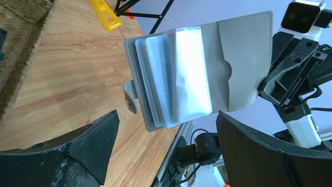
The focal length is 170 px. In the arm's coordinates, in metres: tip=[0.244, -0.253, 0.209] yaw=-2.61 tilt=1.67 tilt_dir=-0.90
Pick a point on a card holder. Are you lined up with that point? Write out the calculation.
Card holder: pixel (242, 58)
Spot straight below the gripper: (42, 170)
Offset right in the image ≈ 0.025 m
Offset up in the image ≈ 0.058 m
Image right, in the arm's axes = (cos(yaw), sin(yaw)) = (cos(-2.61), sin(-2.61)) = (-0.862, -0.507)
Image up, in the arm's axes = (-sin(yaw), cos(yaw)) = (0.507, -0.862)
Move = offset right · image right + offset up · image up = 0.025 · (-0.862, -0.507) + 0.058 · (0.507, -0.862) = (0.008, -0.063) m
Goal = tip + move = (0.244, -0.253) + (0.008, -0.063) = (0.252, -0.316) m
Length of the move = √(0.008² + (-0.063)²) = 0.064 m
Lined up (within 0.02 m)? 0.064 ≥ 0.02, so no
